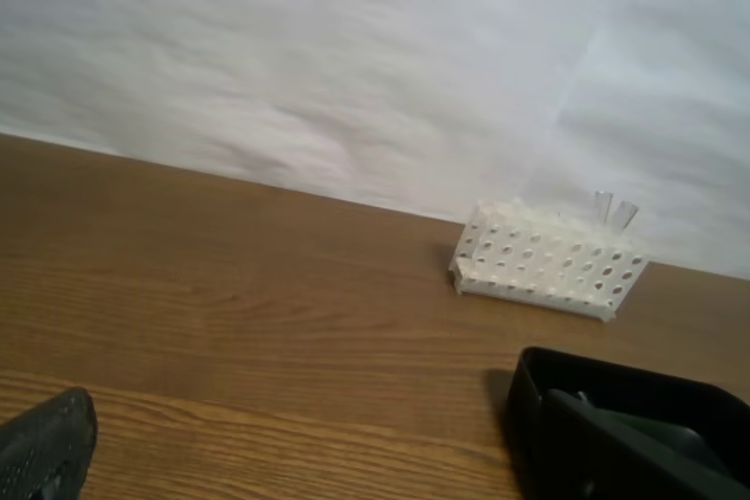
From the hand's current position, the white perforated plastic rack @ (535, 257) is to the right.
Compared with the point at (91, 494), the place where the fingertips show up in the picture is higher.
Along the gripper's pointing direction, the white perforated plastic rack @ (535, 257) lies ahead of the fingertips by 13.9in.
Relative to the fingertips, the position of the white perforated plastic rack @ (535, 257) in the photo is higher.
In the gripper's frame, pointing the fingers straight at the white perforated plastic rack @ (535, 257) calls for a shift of 8.2in to the right and 5.5in down.
